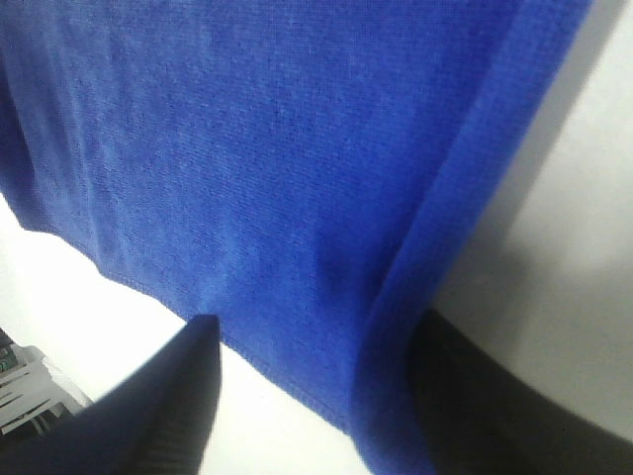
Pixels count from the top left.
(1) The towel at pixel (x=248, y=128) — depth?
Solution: 4.4 inches
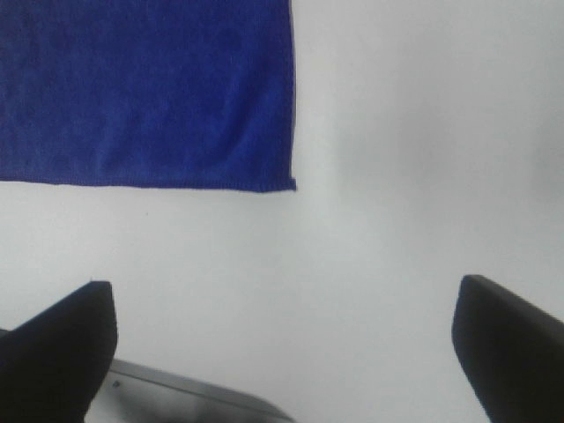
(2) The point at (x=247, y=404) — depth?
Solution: 10.3 inches
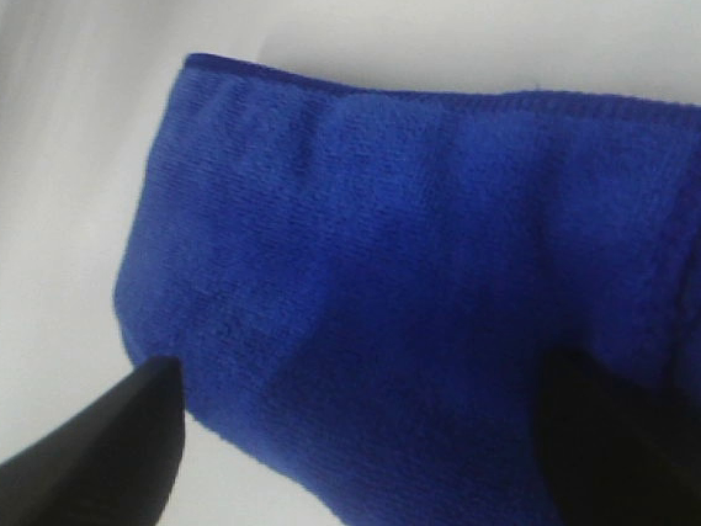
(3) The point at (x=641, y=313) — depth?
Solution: 4.2 inches
